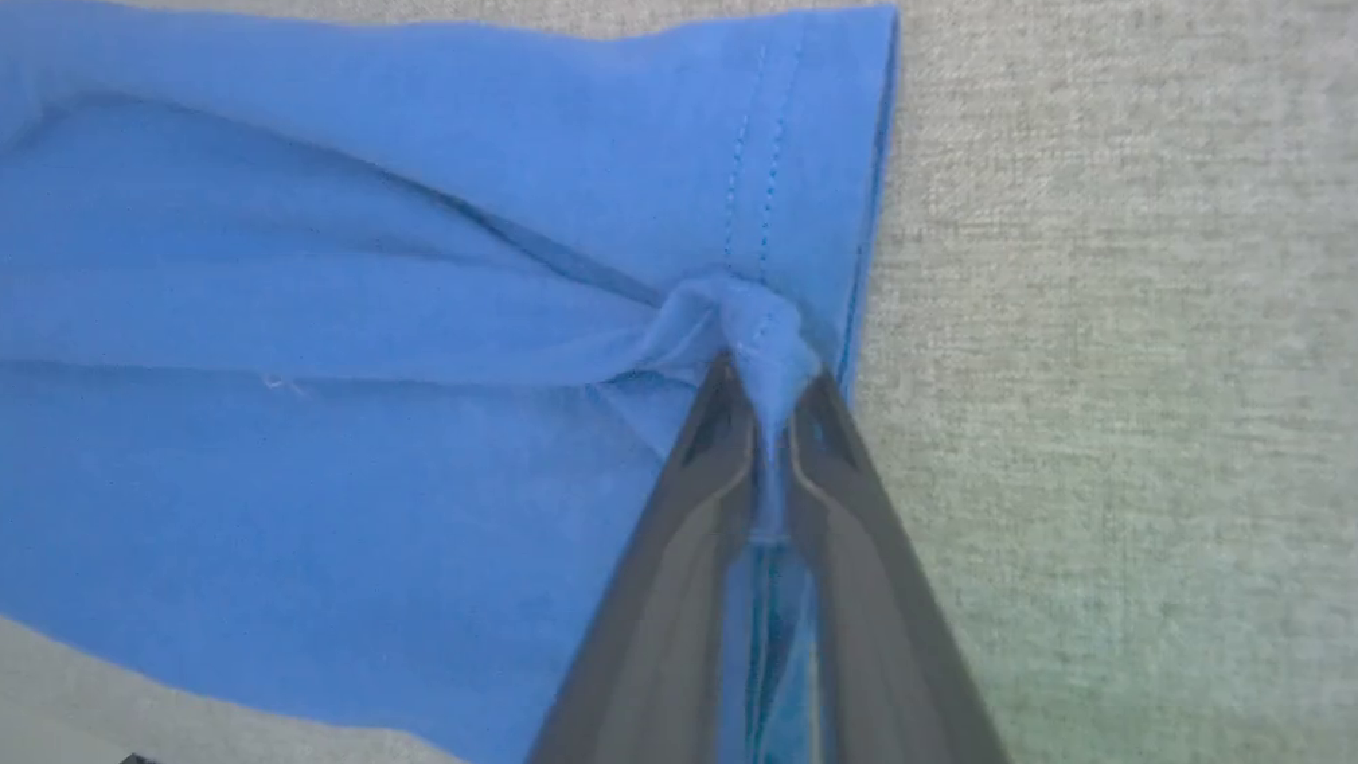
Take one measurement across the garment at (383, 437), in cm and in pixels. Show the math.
Physical size: about 13.3 cm
Endpoints: (380, 725), (389, 27)
Apparent size = sqrt((389 - 380)^2 + (725 - 27)^2) = 698 px
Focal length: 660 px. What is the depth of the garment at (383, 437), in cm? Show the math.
Distance = focal length * physical size / apparent size = 660 * 13.3 / 698 = 12.6 cm
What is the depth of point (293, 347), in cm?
12.2
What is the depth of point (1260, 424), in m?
0.082
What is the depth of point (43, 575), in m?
0.154
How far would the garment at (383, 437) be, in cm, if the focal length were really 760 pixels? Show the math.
Distance = focal length * physical size / apparent size = 760 * 13.3 / 698 = 14.5 cm
